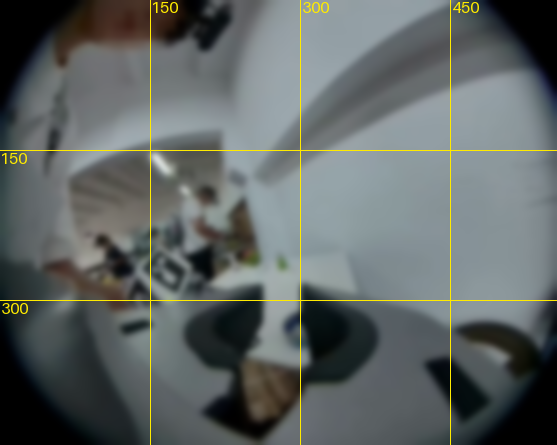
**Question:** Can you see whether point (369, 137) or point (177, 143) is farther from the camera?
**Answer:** point (177, 143)

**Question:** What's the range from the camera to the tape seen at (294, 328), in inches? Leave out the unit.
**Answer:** 11.5

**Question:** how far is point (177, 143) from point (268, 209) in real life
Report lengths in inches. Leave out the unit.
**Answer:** 50.8

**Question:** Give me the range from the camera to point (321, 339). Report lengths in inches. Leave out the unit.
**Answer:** 2.9

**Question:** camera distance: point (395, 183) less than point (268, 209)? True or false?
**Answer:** true

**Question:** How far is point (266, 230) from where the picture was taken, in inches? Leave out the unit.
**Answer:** 51.7

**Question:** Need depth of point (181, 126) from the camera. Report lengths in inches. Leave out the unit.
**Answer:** 40.0

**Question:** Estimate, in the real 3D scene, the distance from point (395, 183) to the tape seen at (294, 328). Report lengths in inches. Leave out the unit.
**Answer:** 22.7

